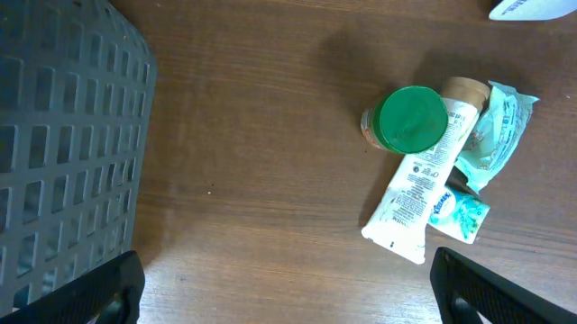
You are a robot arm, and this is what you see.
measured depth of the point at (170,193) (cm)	37.4
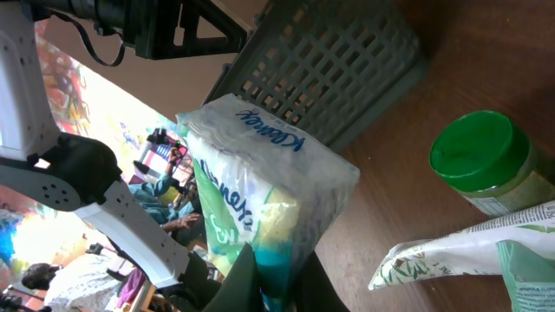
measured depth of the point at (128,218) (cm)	40.8
